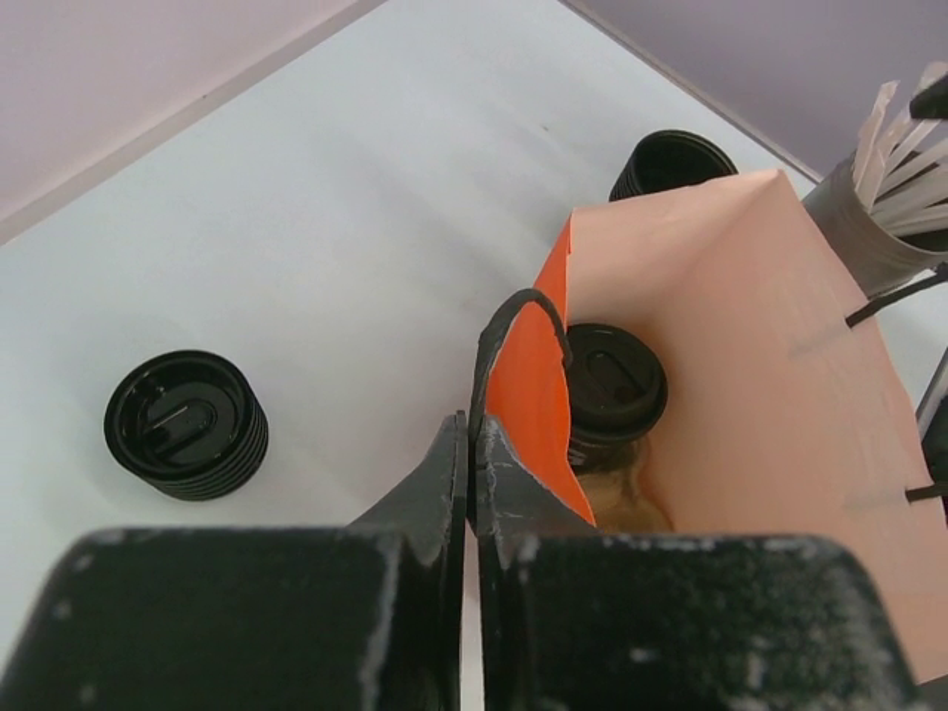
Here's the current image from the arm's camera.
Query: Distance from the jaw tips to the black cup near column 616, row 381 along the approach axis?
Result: Ignoring sideways offset, the black cup near column 616, row 381 is ahead of the fingertips along the gripper's axis by 14.5 cm.
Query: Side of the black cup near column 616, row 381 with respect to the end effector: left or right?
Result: To center on the black cup near column 616, row 381, the arm must translate right.
